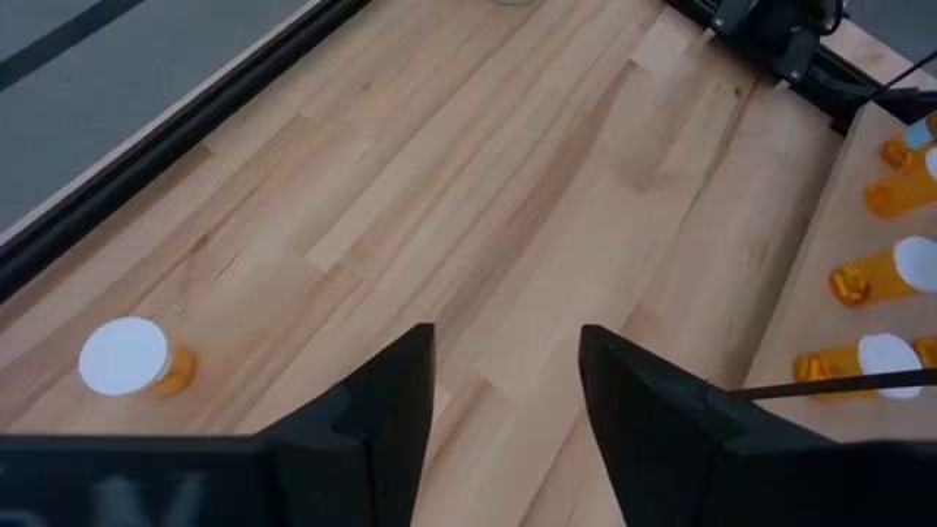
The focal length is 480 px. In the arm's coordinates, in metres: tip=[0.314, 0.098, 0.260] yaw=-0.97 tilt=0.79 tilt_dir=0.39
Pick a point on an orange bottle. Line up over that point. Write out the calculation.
Orange bottle: at (129, 360)
Where the gripper would land: (412, 440)
Error right in the image ~ -0.172 m
Error up in the image ~ 0.035 m
Image right, in the arm's axes = (cos(yaw), sin(yaw)) = (cos(-0.97), sin(-0.97)) = (0.565, -0.825)
Image up, in the arm's axes = (-sin(yaw), cos(yaw)) = (0.825, 0.565)
Move = error right * image right + error up * image up = -0.172 * (0.565, -0.825) + 0.035 * (0.825, 0.565) = (-0.068, 0.162) m
Goal = tip + move = (0.314, 0.098) + (-0.068, 0.162) = (0.246, 0.260) m
Distance to move = sqrt((-0.068)**2 + 0.162**2) = 0.176 m
Lined up before the move (within 0.02 m)? 0.176 >= 0.02, so no
